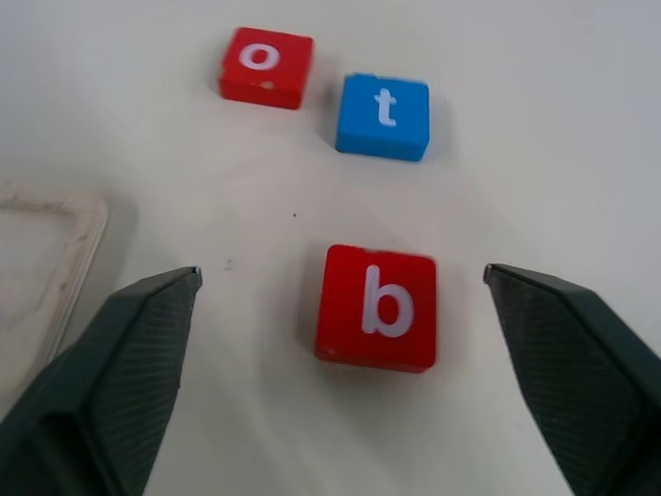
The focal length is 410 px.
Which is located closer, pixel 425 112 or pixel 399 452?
pixel 399 452

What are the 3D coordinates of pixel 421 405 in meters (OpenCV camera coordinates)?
(0.025, 0.041, 0.105)

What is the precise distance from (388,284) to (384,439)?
1.56 inches

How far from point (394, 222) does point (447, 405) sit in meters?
0.058

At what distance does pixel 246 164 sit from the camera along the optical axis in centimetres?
14.1

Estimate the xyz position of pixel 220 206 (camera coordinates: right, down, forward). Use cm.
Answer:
(-3.4, -1.3, 13.3)

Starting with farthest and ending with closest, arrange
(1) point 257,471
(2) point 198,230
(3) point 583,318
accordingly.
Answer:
(2) point 198,230, (1) point 257,471, (3) point 583,318

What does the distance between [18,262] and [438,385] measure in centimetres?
12.5

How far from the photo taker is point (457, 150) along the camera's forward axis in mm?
150

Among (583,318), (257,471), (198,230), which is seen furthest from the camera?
(198,230)

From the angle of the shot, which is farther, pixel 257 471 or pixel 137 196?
pixel 137 196

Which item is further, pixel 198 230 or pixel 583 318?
pixel 198 230

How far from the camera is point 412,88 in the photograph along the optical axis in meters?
0.150

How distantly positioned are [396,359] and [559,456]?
0.133 feet

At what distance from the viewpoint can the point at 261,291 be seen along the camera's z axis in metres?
0.119

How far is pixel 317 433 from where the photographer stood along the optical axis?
0.331 feet

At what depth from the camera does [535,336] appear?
81mm

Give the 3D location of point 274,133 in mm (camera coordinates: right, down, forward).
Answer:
(-18, -41, 149)

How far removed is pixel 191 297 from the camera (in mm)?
96

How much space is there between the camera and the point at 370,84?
0.150 metres

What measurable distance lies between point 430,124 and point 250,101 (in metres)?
0.069

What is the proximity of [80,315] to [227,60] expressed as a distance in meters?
0.103

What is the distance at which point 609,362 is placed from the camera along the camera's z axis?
6.1 cm
